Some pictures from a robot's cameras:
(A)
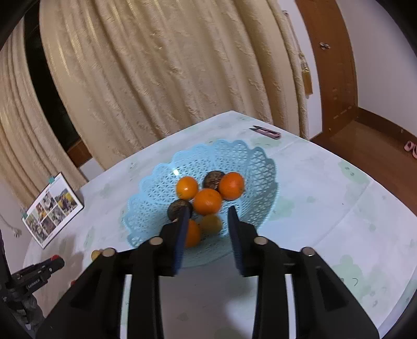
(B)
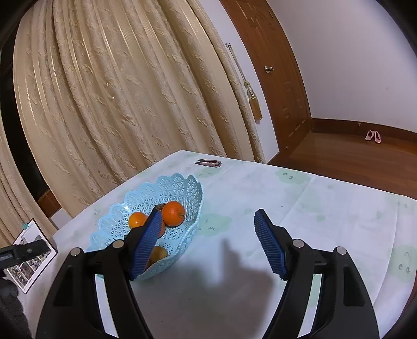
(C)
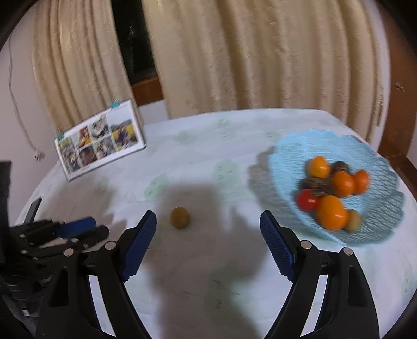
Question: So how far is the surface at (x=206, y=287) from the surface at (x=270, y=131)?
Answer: About 34.7 centimetres.

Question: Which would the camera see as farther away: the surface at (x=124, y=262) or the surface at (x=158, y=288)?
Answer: The surface at (x=158, y=288).

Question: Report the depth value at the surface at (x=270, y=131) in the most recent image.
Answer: About 35.8 centimetres.

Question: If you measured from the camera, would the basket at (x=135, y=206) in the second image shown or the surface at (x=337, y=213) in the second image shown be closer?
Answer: The surface at (x=337, y=213) in the second image shown.

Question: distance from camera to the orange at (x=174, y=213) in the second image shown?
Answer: About 22.9 centimetres.

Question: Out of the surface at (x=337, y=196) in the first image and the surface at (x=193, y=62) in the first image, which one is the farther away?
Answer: The surface at (x=193, y=62) in the first image.

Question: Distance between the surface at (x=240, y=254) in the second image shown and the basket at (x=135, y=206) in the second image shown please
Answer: About 22.6 centimetres.

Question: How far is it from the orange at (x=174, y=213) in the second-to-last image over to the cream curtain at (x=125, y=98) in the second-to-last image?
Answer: About 59.4 centimetres.

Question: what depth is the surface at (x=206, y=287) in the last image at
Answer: About 13.2 centimetres.

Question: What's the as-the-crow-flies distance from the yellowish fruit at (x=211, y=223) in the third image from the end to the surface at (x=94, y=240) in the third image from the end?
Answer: About 27.6 centimetres.

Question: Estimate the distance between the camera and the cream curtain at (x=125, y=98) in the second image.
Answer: About 57.8 centimetres.

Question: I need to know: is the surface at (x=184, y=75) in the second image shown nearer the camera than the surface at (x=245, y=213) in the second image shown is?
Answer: Nope.

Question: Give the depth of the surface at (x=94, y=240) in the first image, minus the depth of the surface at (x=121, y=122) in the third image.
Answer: -11.3 centimetres.

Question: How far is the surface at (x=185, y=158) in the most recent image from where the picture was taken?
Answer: About 33.0 centimetres.

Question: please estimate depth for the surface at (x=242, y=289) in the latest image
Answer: About 12.5 centimetres.

